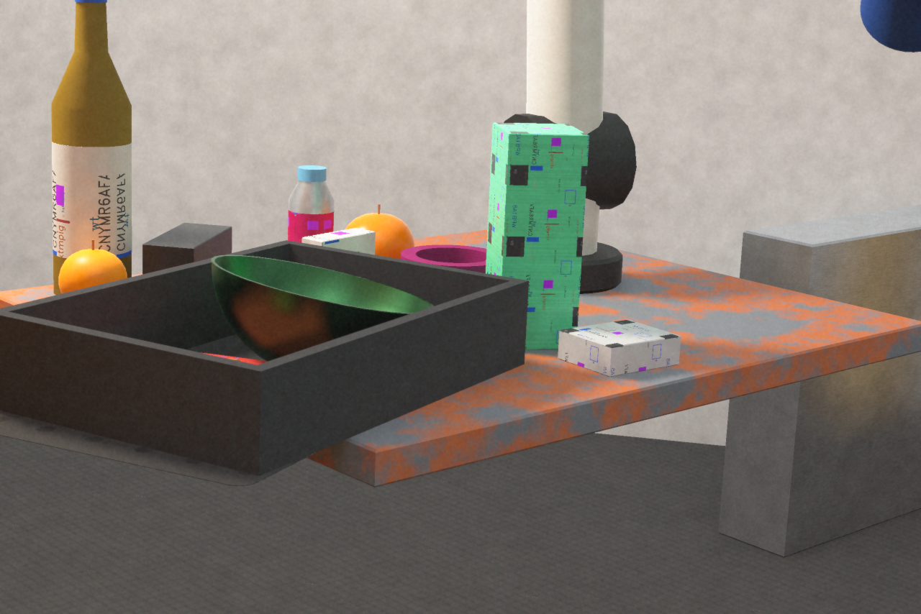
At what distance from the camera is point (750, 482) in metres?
3.27

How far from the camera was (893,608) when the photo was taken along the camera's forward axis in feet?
9.90

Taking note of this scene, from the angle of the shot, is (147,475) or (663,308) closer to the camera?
(663,308)

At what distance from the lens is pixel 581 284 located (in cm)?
177.8

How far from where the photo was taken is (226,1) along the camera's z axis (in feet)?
12.79

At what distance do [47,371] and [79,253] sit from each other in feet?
1.15

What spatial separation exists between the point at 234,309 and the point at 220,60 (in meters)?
2.66

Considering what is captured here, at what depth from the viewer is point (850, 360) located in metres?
1.64

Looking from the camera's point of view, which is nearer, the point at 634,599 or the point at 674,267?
the point at 674,267

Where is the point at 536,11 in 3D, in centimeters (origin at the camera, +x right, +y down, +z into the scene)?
(7.8, -30.5, 176.6)

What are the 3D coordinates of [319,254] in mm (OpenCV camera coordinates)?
(-130, -48, 1579)

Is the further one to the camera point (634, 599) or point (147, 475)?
point (147, 475)

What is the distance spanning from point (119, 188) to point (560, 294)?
1.461 feet

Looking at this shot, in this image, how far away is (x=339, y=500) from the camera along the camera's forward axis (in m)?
3.44

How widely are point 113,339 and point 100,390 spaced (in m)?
0.04

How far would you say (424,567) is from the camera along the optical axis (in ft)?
10.20

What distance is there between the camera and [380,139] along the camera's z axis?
3899 millimetres
